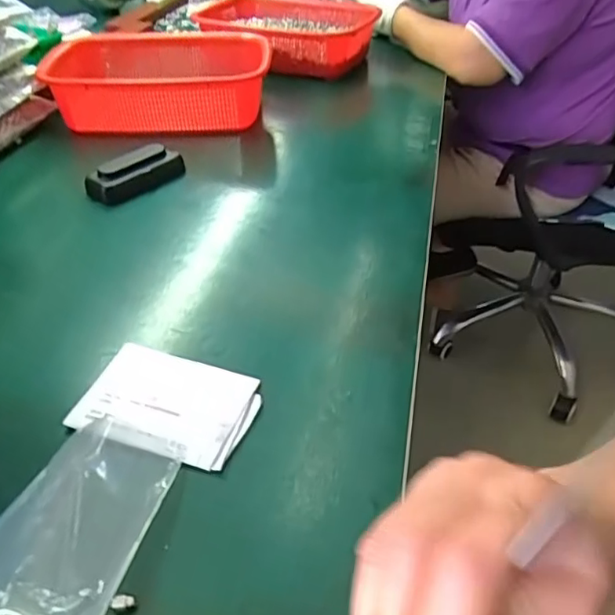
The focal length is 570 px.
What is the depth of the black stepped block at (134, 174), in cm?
60.5
